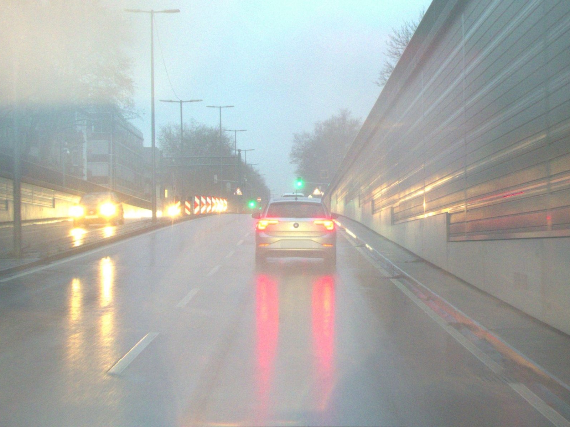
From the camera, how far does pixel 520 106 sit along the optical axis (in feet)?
48.4

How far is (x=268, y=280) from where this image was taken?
79.8 ft

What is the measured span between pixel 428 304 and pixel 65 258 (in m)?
10.6

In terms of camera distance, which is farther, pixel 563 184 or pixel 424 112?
pixel 424 112

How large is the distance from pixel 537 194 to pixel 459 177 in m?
6.70

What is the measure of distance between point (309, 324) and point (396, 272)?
2.03 metres

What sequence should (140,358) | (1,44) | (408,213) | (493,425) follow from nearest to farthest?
(493,425)
(140,358)
(408,213)
(1,44)

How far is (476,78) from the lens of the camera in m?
18.5

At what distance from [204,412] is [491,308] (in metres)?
7.13

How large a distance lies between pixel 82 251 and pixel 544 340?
17.7 meters

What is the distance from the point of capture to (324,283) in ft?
80.0

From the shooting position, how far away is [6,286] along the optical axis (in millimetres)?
19787

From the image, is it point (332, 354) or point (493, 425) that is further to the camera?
point (332, 354)

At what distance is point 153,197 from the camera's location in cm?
6447

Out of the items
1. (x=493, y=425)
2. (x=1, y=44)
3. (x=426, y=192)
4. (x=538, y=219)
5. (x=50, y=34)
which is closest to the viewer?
(x=493, y=425)

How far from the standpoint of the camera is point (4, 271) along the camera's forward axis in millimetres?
21581

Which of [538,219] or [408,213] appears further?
[408,213]

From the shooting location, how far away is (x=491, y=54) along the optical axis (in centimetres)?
1712

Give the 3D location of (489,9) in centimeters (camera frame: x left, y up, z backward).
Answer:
(-287, 285, -1708)

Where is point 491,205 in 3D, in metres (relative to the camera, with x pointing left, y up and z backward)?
(-2.96, 0.12, -17.48)

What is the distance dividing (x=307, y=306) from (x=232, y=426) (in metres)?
16.1

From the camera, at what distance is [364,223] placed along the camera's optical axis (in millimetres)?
24274

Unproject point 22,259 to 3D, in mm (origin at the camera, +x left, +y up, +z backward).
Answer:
(5348, -928, -24999)
